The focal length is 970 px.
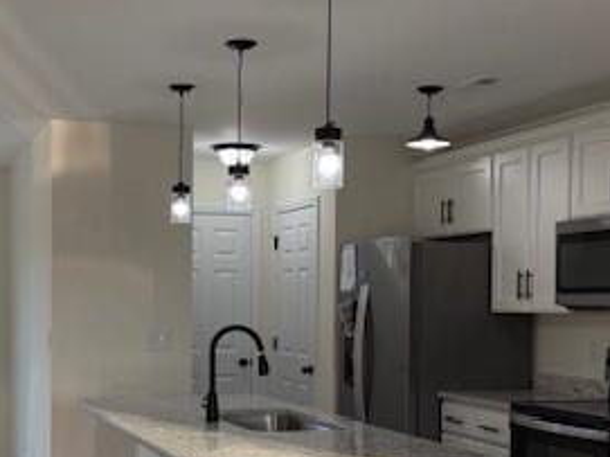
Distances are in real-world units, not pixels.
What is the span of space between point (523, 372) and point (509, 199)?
1021 millimetres

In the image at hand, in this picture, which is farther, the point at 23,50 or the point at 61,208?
the point at 61,208

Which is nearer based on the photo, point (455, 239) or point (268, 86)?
point (268, 86)

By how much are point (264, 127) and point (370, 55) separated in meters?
1.78

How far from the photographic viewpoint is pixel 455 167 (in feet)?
19.3

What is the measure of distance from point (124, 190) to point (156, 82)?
3.95 ft

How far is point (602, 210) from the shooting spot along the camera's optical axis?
472 centimetres

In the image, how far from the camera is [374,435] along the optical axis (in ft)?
11.3

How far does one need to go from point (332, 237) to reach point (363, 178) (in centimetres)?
41

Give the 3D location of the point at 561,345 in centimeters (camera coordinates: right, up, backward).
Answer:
(141, -65, -546)

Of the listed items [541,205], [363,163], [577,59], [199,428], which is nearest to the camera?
[199,428]

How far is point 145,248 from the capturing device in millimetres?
5753

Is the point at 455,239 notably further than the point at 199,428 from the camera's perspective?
Yes

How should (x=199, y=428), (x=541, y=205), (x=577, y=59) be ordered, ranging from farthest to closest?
1. (x=541, y=205)
2. (x=577, y=59)
3. (x=199, y=428)

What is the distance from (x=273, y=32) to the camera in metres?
3.83

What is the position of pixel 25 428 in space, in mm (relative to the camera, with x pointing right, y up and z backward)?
(-1907, -1365, -6445)

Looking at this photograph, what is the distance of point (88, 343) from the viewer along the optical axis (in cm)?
555

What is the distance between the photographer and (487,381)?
5.49 m

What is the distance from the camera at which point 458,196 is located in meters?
5.84

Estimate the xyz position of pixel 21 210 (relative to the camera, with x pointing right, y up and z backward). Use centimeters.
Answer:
(-199, 13, -674)

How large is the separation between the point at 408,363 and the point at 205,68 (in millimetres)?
1983

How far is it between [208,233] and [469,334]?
2.51m

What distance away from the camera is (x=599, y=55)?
13.8 feet
